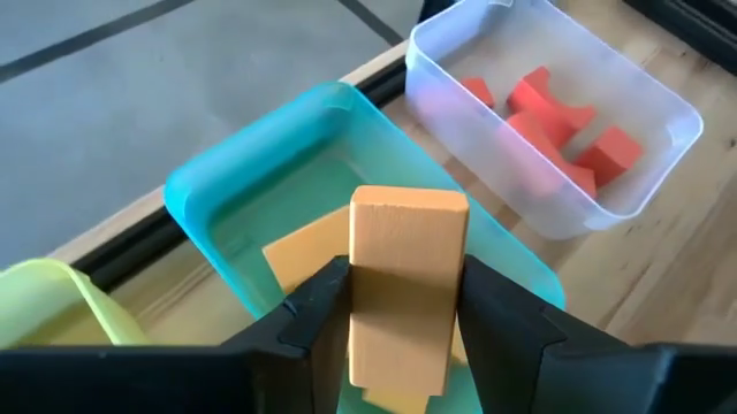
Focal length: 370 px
<question>How far does the camera sit from point x=699, y=376?
[1] 0.04 m
[2] 0.01 m
[3] 0.02 m</question>
<answer>1</answer>
<question>Range to the orange block at pixel x=405, y=292?
[1] 0.10 m
[2] 0.15 m</question>
<answer>1</answer>
<question>quick check: the teal bin at pixel x=241, y=189 or point x=600, y=162 closer to cam?
[1] point x=600, y=162
[2] the teal bin at pixel x=241, y=189</question>
<answer>2</answer>
<question>The teal bin at pixel x=241, y=189 to the orange block at pixel x=405, y=292, how far?
[1] 0.37 m
[2] 0.08 m
[3] 0.18 m</question>
<answer>3</answer>
<question>Report the depth difference of point x=161, y=179 with respect to point x=278, y=224.
[1] 1.75 m
[2] 0.90 m</question>
<answer>2</answer>
